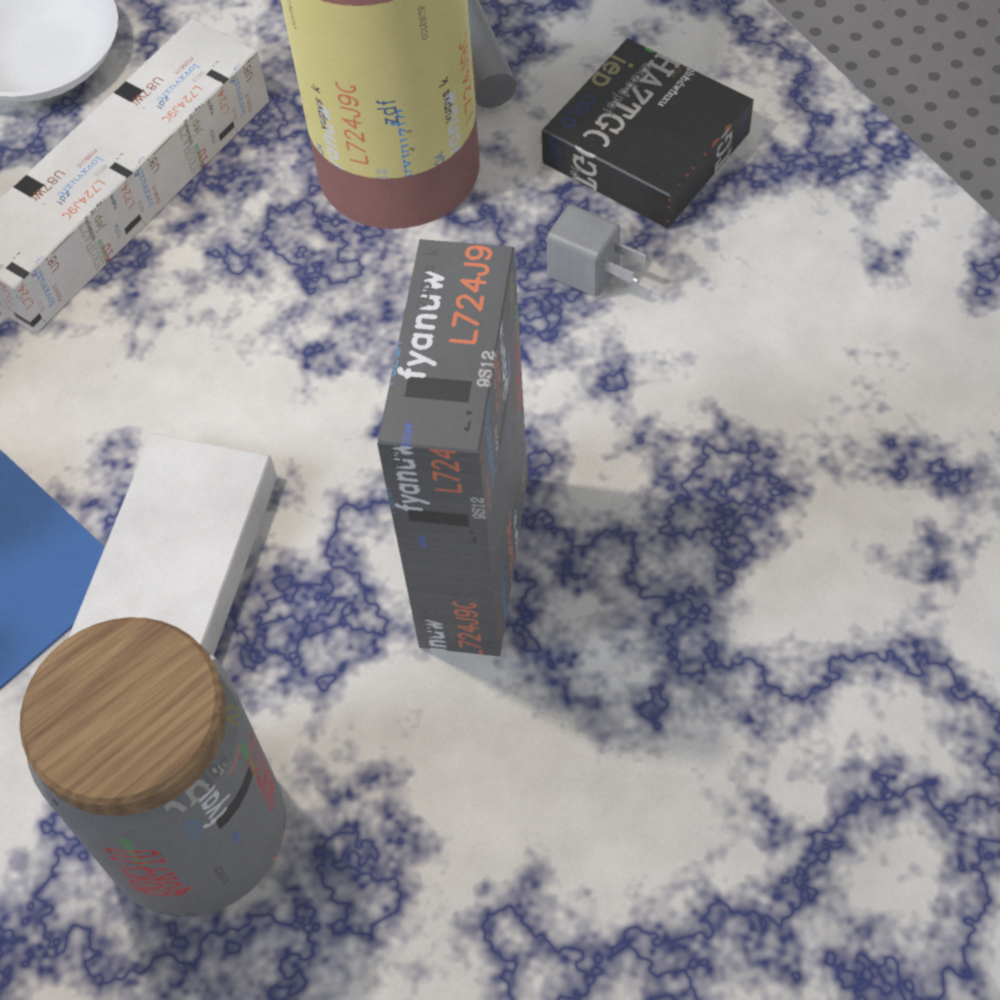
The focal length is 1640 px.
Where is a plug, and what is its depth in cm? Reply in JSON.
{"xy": [588, 251], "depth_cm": 81.0}
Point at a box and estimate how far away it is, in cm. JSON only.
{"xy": [457, 444], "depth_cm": 59.0}
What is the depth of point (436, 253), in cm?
63.3
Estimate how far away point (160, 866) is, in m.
0.624
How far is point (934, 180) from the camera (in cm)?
86.7
